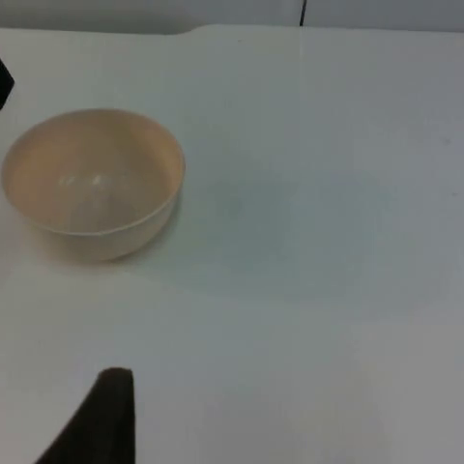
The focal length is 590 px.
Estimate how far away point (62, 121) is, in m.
0.50
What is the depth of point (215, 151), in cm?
58.0
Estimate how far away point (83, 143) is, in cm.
52.2
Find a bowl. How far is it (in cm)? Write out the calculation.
Position in the image: (95, 176)
Edge pixels: (42, 122), (156, 233)
Apparent size = sqrt((156 - 42)**2 + (233 - 122)**2) = 159 px
True size ~ 13.8 cm
Distance = focal length * true size / apparent size = 590 * 13.8 / 159 = 51.2 cm
